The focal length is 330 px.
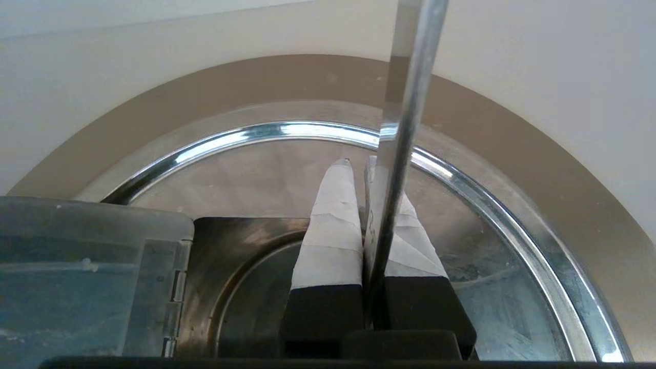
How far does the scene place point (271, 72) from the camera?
0.168m

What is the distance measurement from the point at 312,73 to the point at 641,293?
16.7cm

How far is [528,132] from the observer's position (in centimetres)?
15.5

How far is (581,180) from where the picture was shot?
144 mm

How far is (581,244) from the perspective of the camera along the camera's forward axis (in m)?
0.136

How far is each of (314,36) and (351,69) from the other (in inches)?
1.46

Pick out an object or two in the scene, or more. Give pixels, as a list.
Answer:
- thin grey hooked handle (410, 77)
- lid (246, 175)

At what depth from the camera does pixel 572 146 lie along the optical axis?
156 mm

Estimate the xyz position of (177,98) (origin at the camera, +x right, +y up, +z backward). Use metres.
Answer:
(-0.080, 0.048, -0.175)

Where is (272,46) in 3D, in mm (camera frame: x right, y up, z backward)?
(-31, 79, -183)

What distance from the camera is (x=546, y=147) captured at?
0.495 feet

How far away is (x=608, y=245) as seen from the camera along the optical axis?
0.135 metres

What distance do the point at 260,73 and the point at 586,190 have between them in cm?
16.0

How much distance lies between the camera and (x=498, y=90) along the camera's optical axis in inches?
6.61
